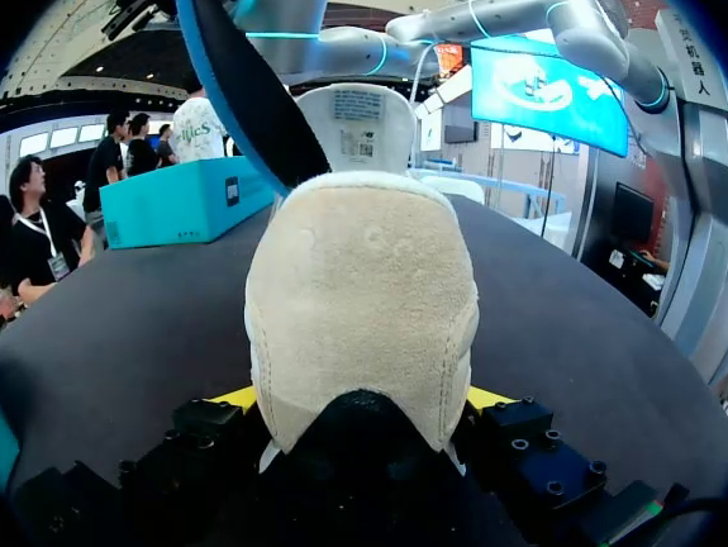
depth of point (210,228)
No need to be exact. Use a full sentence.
In this image, the depth of point (210,228) is roughly 387 mm.
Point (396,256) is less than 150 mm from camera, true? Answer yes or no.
yes
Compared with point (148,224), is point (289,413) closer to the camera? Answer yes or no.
yes
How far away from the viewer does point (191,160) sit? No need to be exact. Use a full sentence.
In camera coordinates, point (191,160) has a depth of 1353 mm.
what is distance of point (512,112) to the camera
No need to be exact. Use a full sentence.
In camera coordinates, point (512,112) has a depth of 1199 mm.
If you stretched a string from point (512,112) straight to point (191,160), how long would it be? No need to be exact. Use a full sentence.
In the real scene, point (512,112) and point (191,160) are separated by 1996 mm, point to point.
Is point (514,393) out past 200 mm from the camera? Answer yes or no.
no
